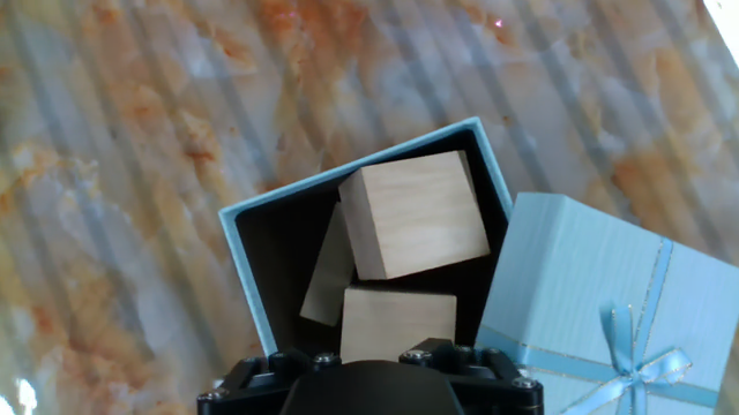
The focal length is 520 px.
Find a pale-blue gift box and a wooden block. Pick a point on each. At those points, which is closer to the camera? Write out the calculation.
Pale-blue gift box: pixel (575, 271), depth ~ 23.5 cm
Wooden block: pixel (411, 212), depth ~ 27.2 cm
Compare the depths: 23.5 < 27.2
Closer to the camera: pale-blue gift box
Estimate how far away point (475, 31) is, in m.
0.342
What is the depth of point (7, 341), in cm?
34.8
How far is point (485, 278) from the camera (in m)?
0.314
